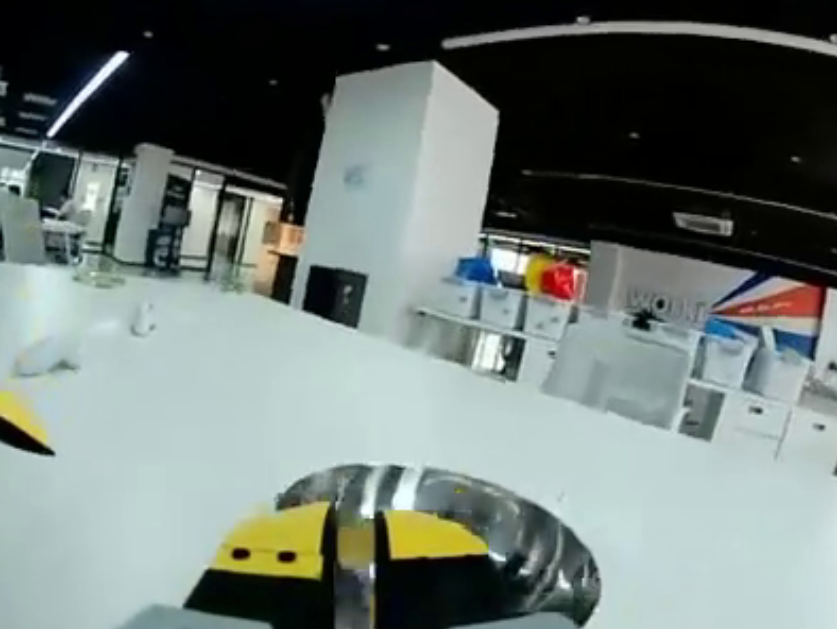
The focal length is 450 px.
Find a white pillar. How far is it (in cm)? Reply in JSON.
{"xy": [408, 141], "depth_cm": 306.9}
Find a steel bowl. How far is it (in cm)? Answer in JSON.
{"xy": [544, 564], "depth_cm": 22.1}
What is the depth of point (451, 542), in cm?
8.2
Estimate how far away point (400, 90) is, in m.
3.163
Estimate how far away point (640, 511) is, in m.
0.437
